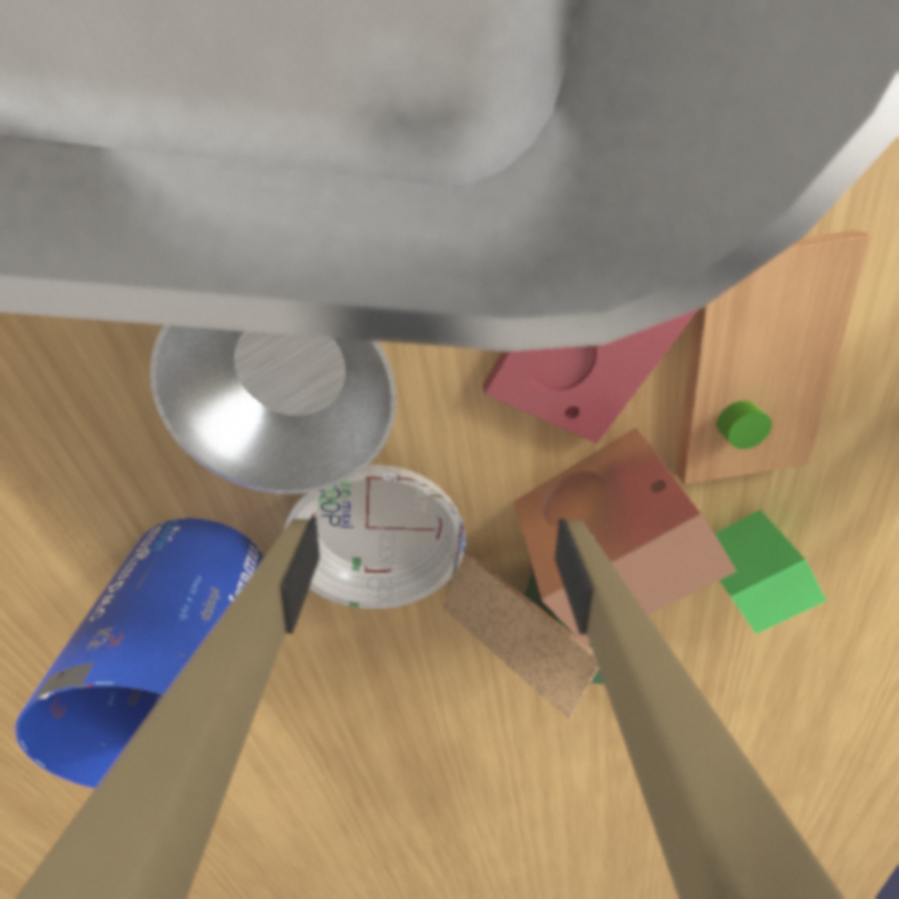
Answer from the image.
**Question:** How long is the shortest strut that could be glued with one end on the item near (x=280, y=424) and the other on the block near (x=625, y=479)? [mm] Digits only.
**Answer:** 102

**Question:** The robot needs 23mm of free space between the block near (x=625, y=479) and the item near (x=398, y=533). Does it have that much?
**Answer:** yes

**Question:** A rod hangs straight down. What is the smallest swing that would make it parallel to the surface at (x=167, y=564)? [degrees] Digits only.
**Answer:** 3

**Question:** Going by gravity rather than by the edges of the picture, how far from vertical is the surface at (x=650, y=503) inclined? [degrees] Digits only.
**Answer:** 0

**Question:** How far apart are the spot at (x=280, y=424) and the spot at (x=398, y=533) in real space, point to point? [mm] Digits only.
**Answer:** 106

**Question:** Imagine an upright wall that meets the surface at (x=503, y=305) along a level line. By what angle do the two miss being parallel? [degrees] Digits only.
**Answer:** 0

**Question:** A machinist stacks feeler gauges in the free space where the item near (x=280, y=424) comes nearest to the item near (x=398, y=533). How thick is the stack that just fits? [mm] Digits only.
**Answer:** 13

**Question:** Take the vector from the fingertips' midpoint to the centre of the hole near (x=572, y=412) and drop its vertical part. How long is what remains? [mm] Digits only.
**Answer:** 93

